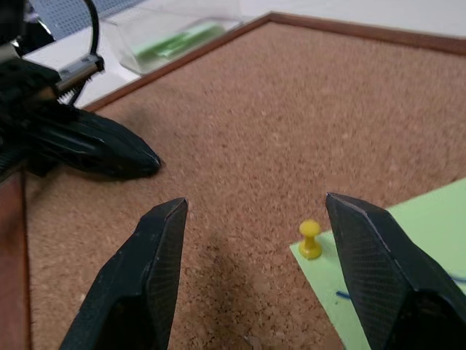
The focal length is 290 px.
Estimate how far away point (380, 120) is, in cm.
14.7
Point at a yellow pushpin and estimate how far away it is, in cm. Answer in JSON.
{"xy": [311, 239], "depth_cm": 10.0}
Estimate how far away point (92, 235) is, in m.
0.140
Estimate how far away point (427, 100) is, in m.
0.149
